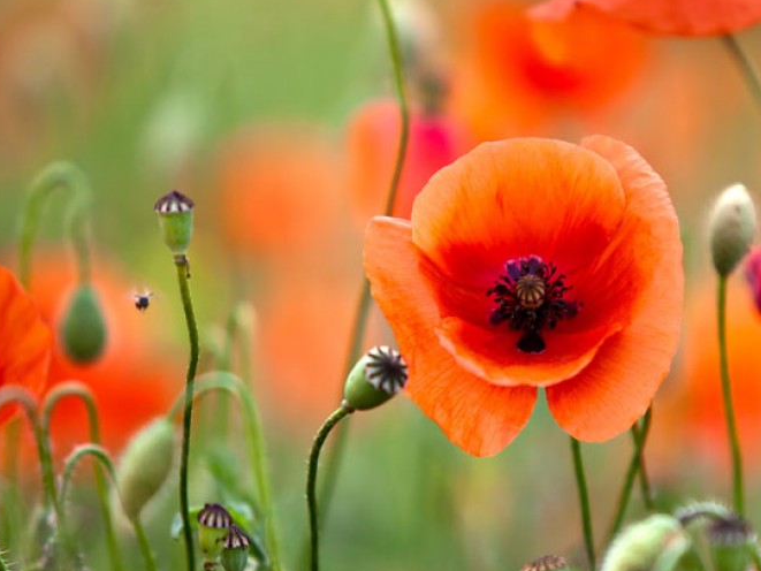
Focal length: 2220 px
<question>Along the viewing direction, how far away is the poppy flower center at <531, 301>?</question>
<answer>434 mm</answer>
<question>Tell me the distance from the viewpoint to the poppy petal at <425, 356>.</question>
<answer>412 mm</answer>
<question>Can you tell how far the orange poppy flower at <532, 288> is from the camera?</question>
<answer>434 mm</answer>
